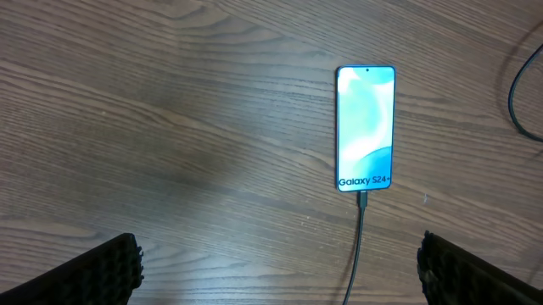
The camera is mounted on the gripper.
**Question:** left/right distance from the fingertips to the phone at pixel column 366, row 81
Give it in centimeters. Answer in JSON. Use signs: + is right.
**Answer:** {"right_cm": 11.6}

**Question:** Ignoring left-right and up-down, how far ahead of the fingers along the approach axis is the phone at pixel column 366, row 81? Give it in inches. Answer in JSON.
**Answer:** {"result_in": 10.6}

